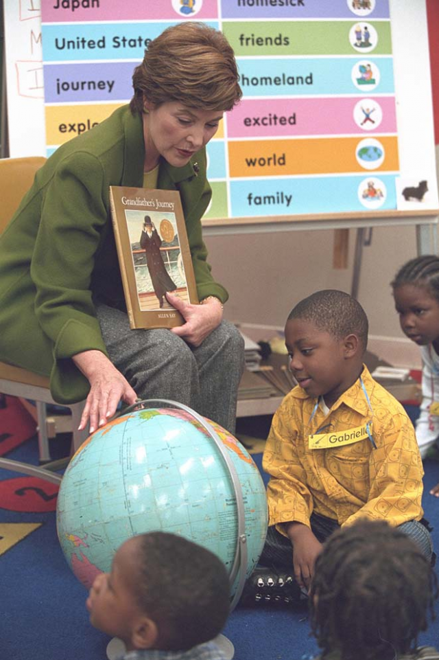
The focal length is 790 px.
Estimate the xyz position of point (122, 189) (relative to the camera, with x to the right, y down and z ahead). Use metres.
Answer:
(-0.26, -0.38, 2.13)

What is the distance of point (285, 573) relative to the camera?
2.01m

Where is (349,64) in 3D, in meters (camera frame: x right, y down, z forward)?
(0.53, -1.09, 3.25)

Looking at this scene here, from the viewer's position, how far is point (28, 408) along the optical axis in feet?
11.9

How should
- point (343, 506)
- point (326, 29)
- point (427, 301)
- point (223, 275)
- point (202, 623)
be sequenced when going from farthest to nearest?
point (223, 275) > point (326, 29) > point (427, 301) > point (343, 506) > point (202, 623)

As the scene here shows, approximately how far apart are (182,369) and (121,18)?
1715mm

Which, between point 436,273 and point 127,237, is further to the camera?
point 436,273

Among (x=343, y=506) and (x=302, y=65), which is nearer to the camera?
(x=343, y=506)

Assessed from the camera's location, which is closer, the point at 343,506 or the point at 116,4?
the point at 343,506

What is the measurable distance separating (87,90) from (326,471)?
1.84 meters

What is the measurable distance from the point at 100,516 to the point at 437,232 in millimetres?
3055

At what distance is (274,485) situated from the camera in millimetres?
2086

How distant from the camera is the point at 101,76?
122 inches

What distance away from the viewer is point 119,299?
7.55 ft

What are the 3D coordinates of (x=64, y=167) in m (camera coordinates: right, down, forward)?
(-0.40, -0.42, 2.06)

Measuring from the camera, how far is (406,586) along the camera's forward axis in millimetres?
1240

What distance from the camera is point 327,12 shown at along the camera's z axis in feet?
10.6

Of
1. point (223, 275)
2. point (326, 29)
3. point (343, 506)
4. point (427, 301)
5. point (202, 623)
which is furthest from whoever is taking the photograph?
point (223, 275)

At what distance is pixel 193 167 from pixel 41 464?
4.67 ft

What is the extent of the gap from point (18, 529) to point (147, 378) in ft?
2.74

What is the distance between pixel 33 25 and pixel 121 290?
1376mm

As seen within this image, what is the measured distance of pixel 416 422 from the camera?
10.6ft

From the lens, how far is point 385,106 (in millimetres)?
3273
